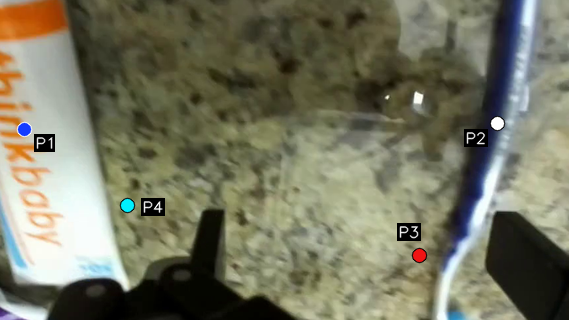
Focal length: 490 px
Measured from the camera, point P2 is 18.0 centimetres away.
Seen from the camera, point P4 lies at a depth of 21.5 centimetres.
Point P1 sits 17.3 centimetres from the camera.
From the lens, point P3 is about 21.6 centimetres away.
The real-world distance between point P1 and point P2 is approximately 17.2 centimetres.
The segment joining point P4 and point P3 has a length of 13.2 centimetres.
